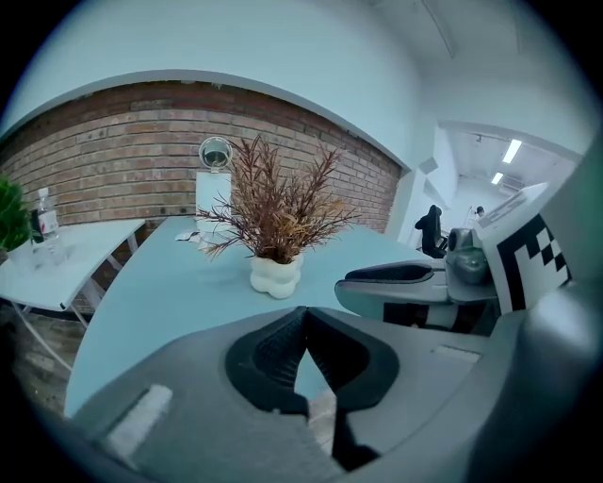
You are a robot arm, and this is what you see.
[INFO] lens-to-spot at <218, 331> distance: 6.3 cm
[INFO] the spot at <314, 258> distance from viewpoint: 42.1 cm
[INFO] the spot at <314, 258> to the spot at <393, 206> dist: 162.5 cm
